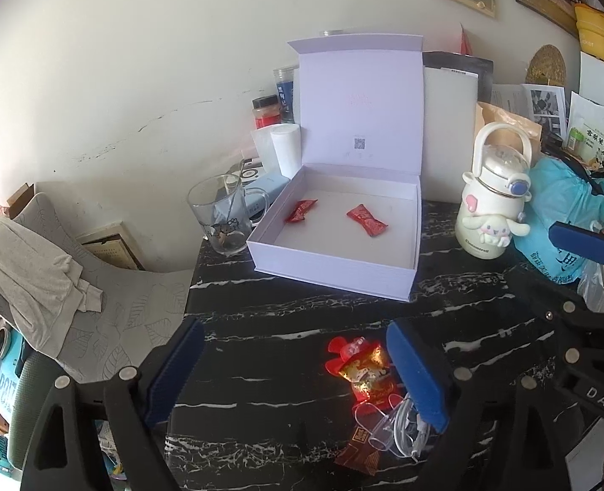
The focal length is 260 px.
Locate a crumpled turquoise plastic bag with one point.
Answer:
(567, 211)

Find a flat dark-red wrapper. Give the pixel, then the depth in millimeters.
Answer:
(358, 451), 178 millimeters

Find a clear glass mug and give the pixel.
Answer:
[221,219]

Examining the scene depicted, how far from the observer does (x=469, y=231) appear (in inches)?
12.08

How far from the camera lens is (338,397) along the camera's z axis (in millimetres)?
234

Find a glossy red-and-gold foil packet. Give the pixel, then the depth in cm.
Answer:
[362,369], 23.0 cm

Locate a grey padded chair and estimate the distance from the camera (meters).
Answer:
(107, 308), 0.647 meters

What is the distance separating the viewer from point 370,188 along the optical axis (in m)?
0.460

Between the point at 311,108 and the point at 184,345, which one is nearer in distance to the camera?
the point at 184,345

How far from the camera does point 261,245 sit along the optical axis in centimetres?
33.4

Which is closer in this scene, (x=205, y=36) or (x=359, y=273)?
(x=359, y=273)

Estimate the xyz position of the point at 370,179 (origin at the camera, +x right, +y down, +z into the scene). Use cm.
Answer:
(12.4, -12.0, 44.8)

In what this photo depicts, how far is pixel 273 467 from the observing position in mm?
184

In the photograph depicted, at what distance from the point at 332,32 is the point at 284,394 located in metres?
0.639

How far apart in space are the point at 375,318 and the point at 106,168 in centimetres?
82.7

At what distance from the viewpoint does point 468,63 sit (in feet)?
1.026

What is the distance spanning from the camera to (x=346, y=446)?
188 millimetres

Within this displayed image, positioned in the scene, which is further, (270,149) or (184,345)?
(270,149)

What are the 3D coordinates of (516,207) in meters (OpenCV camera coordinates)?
(0.274, -0.048, 0.245)

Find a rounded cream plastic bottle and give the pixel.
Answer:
[495, 211]

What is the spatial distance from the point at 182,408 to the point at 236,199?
28.5cm

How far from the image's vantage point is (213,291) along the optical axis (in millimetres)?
360

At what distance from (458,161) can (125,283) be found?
3.284 feet
